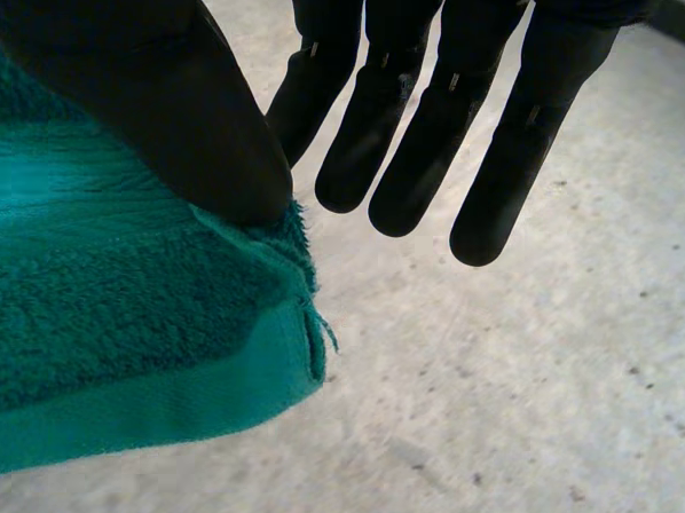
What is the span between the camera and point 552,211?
706 mm

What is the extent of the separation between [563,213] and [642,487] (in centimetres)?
38.4

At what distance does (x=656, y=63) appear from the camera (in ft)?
3.334

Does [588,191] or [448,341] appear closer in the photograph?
[448,341]

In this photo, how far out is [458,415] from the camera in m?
0.503

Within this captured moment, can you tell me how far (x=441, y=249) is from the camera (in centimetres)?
62.8

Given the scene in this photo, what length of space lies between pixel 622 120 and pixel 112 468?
100.0 centimetres

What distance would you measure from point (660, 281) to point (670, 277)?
0.90 inches

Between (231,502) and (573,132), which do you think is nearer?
(231,502)

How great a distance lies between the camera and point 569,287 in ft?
2.064

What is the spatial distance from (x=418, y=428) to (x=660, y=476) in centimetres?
27.9

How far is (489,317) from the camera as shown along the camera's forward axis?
1.903ft

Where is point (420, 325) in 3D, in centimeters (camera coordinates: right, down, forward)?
(9.6, 8.5, 55.7)

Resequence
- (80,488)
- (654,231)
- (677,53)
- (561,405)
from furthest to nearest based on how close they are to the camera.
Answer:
(677,53) > (654,231) > (561,405) > (80,488)

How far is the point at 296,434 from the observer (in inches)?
18.24

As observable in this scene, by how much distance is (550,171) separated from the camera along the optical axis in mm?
758

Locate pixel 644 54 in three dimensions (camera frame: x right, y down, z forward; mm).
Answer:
(695, -466, 1030)

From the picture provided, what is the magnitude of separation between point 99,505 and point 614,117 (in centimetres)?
101.4

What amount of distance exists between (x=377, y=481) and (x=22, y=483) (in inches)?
12.86

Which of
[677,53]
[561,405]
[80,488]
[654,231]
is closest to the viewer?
[80,488]

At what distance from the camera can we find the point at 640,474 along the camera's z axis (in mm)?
502

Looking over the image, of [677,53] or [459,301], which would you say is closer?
[459,301]

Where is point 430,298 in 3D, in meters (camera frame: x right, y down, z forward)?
(0.112, 0.053, 0.581)
